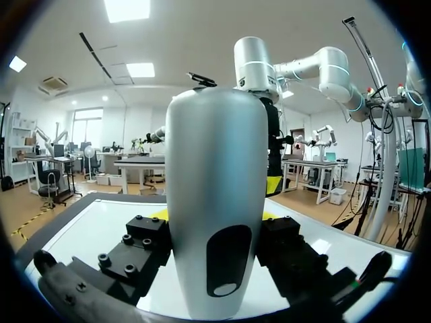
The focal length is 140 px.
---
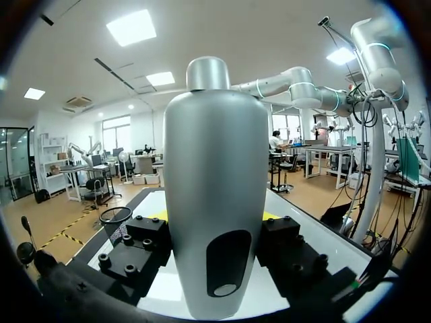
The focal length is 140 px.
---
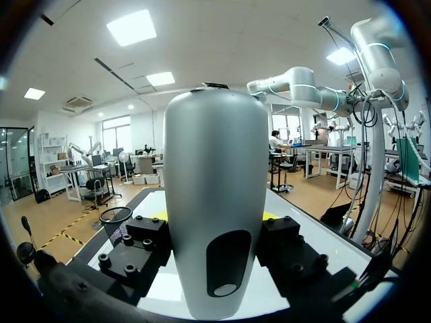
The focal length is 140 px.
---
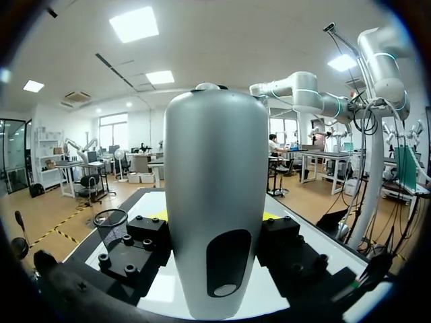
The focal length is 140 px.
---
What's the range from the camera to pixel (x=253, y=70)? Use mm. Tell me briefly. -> Roughly 2738mm.
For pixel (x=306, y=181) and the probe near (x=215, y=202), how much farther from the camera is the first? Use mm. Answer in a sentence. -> Pixel (x=306, y=181) is farther by 2917mm.
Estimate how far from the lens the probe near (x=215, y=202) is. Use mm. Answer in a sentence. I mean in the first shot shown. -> It's roughly 62mm from the lens.
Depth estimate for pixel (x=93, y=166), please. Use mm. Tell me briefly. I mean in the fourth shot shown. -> 1855mm from the camera.
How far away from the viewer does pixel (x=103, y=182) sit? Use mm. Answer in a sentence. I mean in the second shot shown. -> The camera is 1425mm from pixel (x=103, y=182).
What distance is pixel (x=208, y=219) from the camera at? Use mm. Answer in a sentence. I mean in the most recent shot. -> It's roughly 62mm from the lens.
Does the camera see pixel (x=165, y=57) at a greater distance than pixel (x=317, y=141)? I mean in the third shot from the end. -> No.
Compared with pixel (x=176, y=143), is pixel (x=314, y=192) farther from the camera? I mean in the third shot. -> Yes.
